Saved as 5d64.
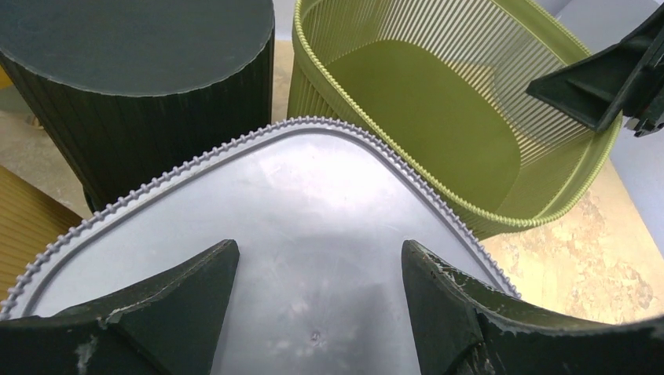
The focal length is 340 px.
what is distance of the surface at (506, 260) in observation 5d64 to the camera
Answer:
0.542 m
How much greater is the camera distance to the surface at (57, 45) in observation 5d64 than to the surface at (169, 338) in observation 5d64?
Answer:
0.117 m
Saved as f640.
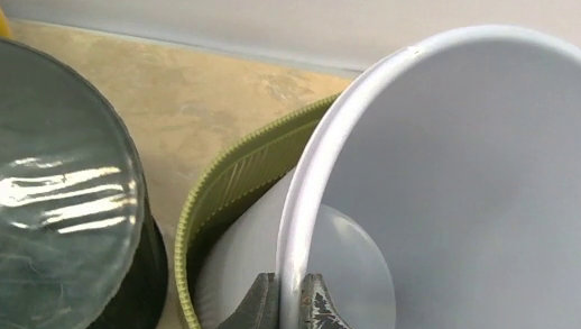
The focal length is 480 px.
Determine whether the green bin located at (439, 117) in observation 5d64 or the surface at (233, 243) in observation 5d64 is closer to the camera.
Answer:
the surface at (233, 243) in observation 5d64
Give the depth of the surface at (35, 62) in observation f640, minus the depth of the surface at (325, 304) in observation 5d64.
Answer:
0.121 m
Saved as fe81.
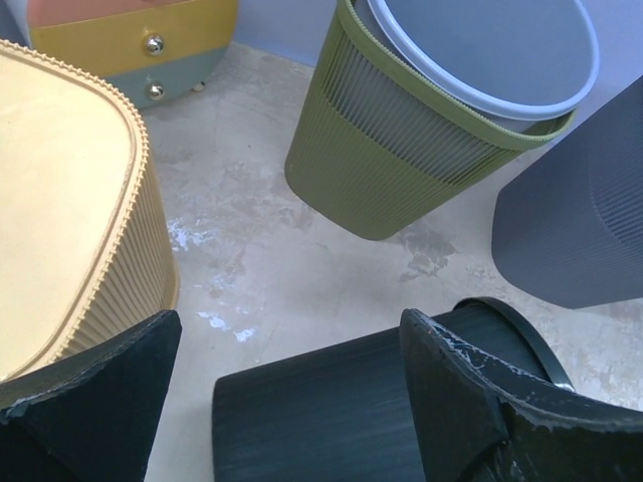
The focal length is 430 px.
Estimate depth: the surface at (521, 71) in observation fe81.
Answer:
0.482 m
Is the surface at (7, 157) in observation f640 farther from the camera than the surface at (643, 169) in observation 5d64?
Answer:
no
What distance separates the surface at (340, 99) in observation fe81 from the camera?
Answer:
0.432 m
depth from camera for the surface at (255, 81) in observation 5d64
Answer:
0.252 m
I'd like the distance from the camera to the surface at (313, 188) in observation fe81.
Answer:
0.578 m
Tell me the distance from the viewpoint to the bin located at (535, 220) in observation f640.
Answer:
0.224 m
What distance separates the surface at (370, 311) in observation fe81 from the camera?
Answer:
0.590 m
